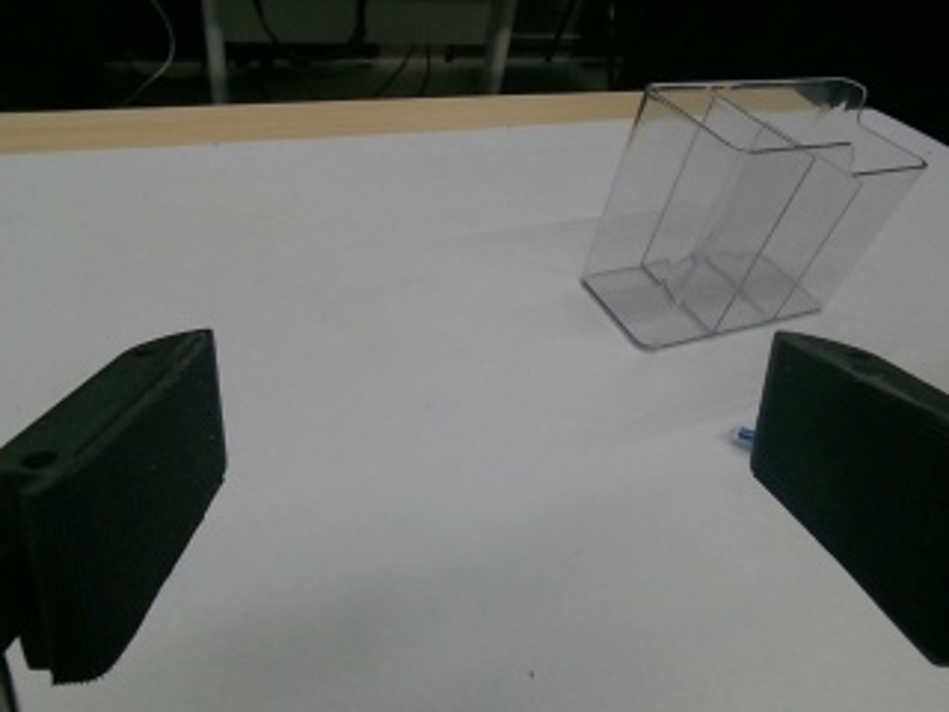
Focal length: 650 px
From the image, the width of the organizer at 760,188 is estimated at 0.14 metres.
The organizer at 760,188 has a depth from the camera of 0.25 metres.
